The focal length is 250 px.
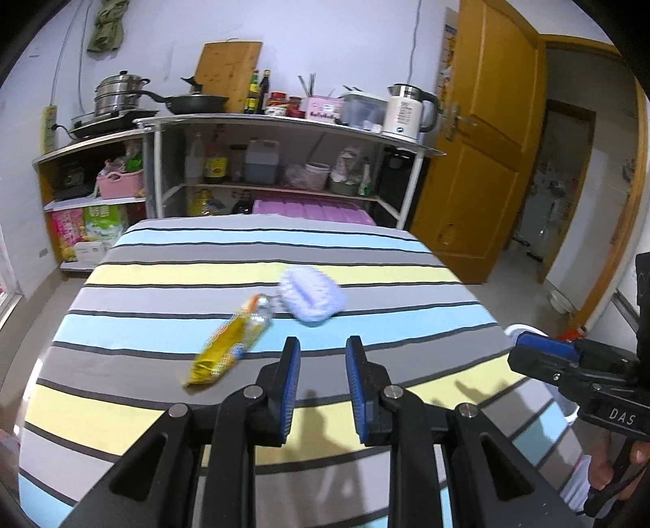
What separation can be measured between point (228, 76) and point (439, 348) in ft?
4.24

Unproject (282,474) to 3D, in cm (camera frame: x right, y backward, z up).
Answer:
(-2.6, -12.7, -13.0)

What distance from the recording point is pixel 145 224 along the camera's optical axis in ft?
1.18

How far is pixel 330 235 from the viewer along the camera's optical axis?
440 mm

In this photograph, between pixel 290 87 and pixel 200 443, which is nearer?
pixel 200 443

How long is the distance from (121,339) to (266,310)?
0.505 ft

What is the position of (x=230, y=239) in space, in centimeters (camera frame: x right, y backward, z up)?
(-13.9, -36.5, 6.0)

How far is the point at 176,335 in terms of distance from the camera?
20.5 centimetres

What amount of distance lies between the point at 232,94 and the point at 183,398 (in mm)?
1208

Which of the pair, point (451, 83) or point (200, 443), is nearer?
point (200, 443)

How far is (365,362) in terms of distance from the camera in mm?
97

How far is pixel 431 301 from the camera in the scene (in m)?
0.32

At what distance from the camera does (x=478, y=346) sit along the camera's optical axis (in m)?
0.26

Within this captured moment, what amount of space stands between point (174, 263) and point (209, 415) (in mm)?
284

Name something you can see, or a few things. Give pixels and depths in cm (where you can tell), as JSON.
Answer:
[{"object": "kettle", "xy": [406, 112], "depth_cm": 73.0}, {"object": "yellow snack wrapper", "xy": [228, 345], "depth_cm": 18.7}, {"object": "pale foam fruit net", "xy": [311, 297]}, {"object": "striped tablecloth", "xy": [366, 284], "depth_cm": 33.4}, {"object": "yellow door", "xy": [479, 163], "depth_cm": 96.3}, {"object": "table stand metal shelves", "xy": [284, 122], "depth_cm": 73.4}]

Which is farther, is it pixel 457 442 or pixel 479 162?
pixel 479 162

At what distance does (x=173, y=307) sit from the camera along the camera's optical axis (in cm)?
23.2

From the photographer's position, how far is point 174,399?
15.3 cm
